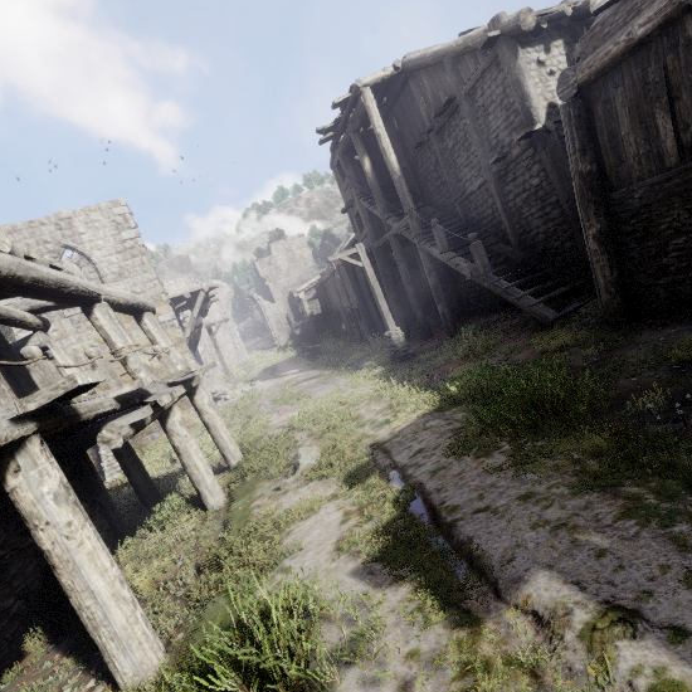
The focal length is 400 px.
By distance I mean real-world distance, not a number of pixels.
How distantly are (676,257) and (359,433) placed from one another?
6572 mm

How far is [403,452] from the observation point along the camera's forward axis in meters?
6.33

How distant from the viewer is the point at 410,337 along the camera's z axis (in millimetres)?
20045

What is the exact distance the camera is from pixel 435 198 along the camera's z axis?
17428 mm

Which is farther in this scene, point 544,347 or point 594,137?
point 544,347

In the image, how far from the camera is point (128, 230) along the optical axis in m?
19.1

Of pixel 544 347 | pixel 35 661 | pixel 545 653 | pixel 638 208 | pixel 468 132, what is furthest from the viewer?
pixel 468 132

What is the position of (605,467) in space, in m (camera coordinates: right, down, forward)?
(2.33, 1.08, 3.54)

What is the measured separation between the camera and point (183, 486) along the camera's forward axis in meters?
11.0

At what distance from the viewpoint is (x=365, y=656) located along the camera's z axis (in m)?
2.77

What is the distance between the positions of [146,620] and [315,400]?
959cm

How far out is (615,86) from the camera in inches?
271

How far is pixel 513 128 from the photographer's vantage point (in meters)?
12.0

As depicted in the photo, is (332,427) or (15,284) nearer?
(15,284)

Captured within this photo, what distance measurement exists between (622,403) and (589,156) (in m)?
5.26

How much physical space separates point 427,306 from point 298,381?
10617 mm

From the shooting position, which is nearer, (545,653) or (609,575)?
(545,653)

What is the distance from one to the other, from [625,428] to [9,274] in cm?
795

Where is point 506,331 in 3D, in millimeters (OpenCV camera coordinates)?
(5036, -463, 12396)

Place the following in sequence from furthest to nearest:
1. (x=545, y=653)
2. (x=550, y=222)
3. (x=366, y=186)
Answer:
(x=366, y=186) > (x=550, y=222) > (x=545, y=653)

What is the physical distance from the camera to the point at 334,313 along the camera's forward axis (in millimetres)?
34447

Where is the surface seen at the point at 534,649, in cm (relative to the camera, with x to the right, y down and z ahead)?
(111, 179, 237)

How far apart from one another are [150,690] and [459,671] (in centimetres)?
311
